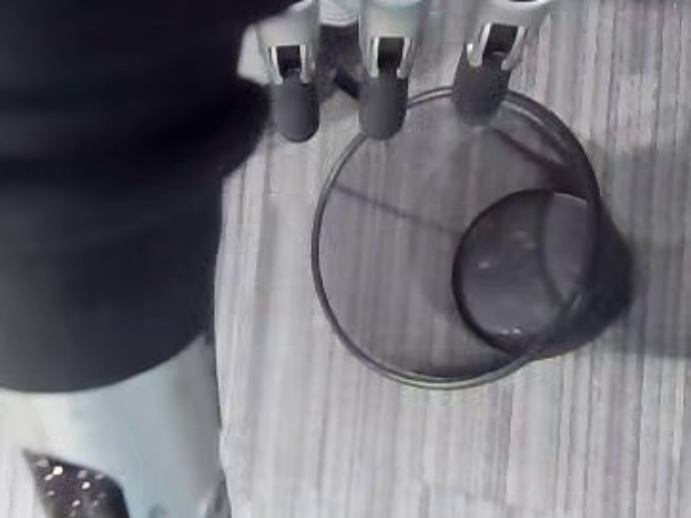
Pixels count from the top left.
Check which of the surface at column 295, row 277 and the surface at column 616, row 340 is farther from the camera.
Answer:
The surface at column 295, row 277.
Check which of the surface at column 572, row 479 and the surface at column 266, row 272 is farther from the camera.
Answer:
The surface at column 266, row 272.
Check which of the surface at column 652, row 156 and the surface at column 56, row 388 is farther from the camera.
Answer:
The surface at column 652, row 156.
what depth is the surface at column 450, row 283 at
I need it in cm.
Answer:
63.6 centimetres.
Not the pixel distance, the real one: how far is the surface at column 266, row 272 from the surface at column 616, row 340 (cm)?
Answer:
47.4 centimetres.
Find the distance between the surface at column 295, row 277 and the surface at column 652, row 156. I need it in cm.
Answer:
45.6 centimetres.
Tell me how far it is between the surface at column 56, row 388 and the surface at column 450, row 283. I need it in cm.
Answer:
59.5 centimetres.
